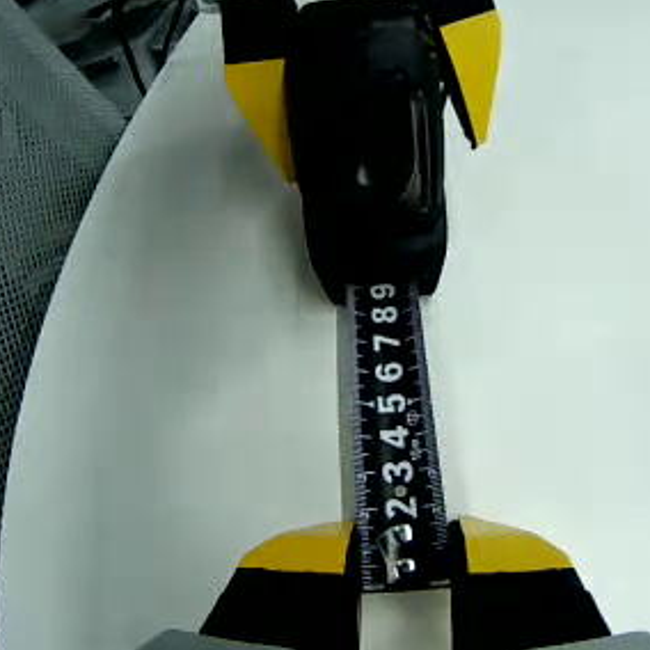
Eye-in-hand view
<question>Not the length, the width: how wide is the tape measure located at <401, 518>? (in mm)</question>
<answer>22 mm.</answer>
<question>What's the depth to the tape measure located at <401, 518>? (in mm)</question>
<answer>115 mm.</answer>
